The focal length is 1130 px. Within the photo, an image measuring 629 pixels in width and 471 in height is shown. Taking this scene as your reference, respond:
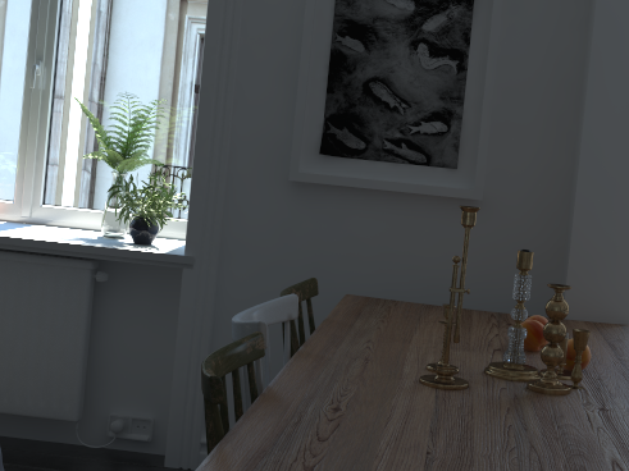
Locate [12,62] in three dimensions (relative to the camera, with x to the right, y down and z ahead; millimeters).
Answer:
(-1222, -707, 4654)

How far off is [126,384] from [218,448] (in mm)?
2476

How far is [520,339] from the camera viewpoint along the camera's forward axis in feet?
8.90

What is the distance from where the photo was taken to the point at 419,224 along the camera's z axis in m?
3.99

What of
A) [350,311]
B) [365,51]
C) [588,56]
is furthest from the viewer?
[365,51]

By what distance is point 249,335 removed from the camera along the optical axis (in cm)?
236

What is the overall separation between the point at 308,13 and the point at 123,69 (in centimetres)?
99

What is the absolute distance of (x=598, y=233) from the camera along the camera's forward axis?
3711mm

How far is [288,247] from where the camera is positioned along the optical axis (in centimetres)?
406

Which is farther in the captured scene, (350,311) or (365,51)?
(365,51)

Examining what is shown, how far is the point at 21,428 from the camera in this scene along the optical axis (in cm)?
437

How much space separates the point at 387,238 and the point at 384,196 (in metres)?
0.15

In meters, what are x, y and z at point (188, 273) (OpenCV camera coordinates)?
(-0.45, 0.13, 4.09)

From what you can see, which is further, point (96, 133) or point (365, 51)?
point (96, 133)

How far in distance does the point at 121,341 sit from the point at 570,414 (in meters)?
2.29

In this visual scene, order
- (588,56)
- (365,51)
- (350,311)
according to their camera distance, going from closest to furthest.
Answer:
(350,311) → (588,56) → (365,51)

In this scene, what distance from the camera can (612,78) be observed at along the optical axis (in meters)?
3.66

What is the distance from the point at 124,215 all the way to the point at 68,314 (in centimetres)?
42

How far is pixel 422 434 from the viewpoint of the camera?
6.92ft

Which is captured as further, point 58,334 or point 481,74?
point 58,334

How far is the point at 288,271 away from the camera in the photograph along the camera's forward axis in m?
4.07

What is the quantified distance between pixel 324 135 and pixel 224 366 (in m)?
1.90

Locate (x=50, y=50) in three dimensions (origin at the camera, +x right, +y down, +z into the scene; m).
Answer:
(-1.06, -0.75, 4.61)
